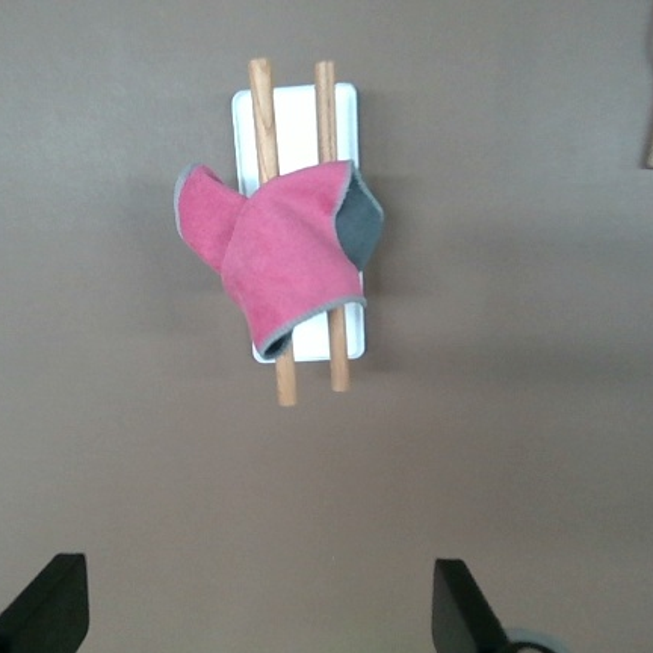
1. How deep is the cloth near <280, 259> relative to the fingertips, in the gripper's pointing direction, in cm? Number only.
23.2
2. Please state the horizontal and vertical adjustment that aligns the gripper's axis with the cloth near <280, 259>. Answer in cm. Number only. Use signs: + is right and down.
[-0.3, -11.5]
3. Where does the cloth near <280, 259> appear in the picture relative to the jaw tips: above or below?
above
